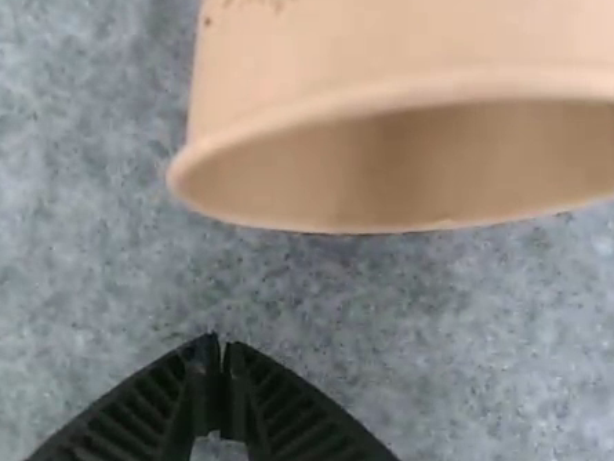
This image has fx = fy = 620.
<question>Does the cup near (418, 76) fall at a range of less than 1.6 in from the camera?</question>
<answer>No.</answer>
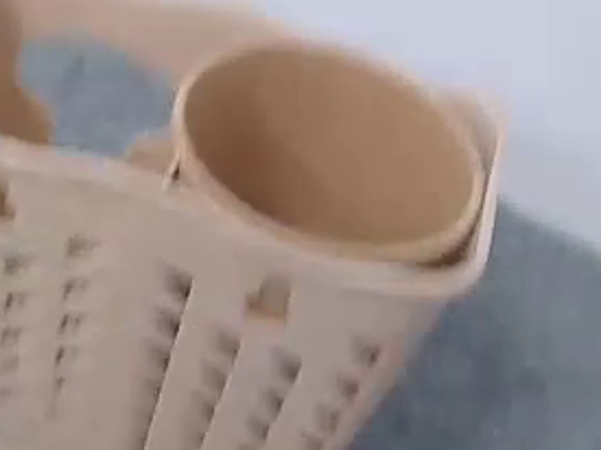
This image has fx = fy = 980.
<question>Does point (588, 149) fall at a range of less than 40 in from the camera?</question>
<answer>Yes.</answer>
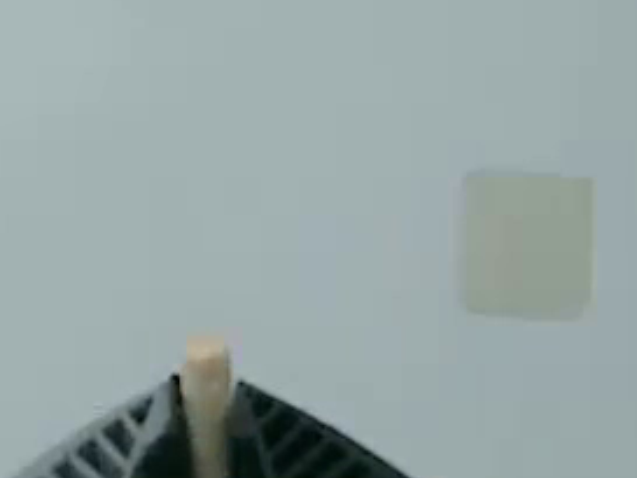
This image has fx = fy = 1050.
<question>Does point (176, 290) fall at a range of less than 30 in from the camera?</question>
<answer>Yes.</answer>
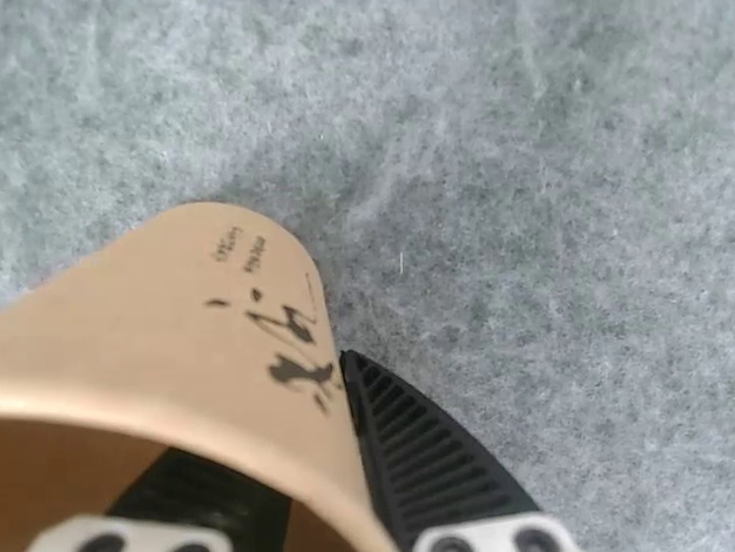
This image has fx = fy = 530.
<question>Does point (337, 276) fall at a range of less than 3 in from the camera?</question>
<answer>No.</answer>
